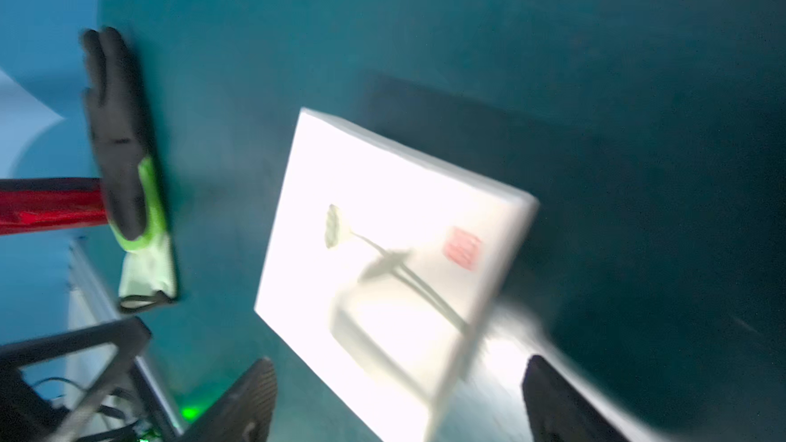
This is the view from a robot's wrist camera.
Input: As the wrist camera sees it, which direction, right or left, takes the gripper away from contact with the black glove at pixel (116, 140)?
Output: Right
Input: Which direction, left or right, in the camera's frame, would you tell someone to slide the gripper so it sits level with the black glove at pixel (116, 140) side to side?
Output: Left
